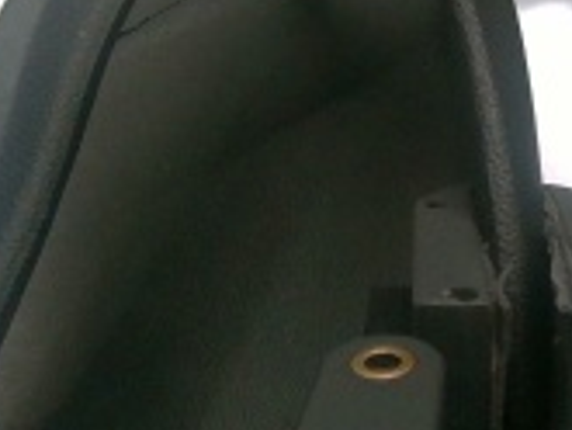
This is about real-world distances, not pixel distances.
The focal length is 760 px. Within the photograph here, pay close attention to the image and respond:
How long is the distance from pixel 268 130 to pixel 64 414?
7.5 cm

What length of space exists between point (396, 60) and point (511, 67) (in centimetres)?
8.0

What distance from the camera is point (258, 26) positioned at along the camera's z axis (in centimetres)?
19.4

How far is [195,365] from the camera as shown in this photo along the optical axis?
0.16 m

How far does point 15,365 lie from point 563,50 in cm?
19.0

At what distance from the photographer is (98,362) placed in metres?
0.16

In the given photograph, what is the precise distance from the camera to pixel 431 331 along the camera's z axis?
0.08m

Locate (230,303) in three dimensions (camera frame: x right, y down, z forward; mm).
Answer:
(-11, 19, 164)

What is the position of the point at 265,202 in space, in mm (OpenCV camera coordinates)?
(-4, -3, 175)

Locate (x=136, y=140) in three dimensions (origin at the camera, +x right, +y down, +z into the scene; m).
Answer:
(-0.033, -0.017, 0.186)

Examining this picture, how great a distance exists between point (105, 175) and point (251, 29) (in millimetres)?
50

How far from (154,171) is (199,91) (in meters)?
0.02

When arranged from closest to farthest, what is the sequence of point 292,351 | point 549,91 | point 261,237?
point 292,351 < point 261,237 < point 549,91

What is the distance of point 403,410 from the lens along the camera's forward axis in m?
0.07

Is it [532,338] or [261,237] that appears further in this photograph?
[261,237]

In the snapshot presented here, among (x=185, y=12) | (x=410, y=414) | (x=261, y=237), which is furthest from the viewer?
(x=185, y=12)

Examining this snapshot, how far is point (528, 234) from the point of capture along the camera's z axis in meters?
0.09

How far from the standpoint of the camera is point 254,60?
191 millimetres

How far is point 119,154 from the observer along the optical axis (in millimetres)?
185

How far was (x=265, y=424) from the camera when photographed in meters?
0.14

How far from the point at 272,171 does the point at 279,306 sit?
0.03m

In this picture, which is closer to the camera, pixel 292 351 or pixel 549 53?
pixel 292 351

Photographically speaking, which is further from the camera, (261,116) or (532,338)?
(261,116)
